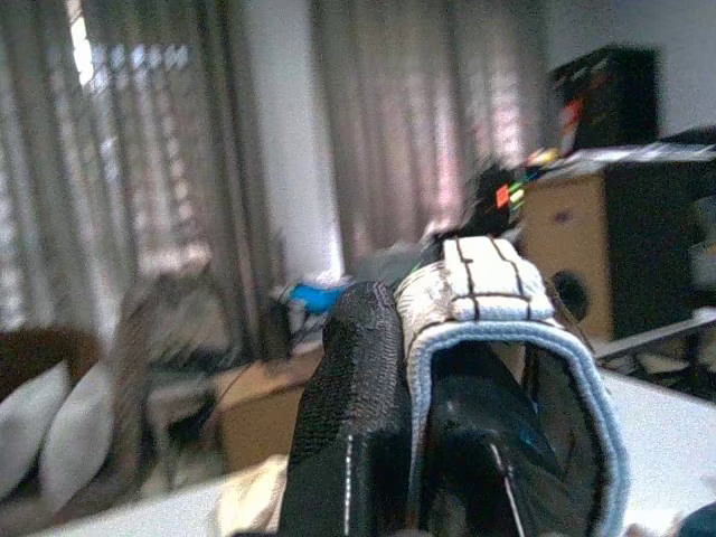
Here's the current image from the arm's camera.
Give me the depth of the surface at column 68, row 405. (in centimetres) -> ~106.6 cm.
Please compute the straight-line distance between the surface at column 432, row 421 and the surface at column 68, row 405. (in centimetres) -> ~125.3 cm.
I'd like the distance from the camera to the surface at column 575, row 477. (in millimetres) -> ~71 mm.
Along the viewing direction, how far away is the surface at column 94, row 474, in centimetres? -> ~102.7 cm.
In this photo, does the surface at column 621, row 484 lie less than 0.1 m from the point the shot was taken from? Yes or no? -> Yes.
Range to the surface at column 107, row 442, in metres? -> ~1.043 m.
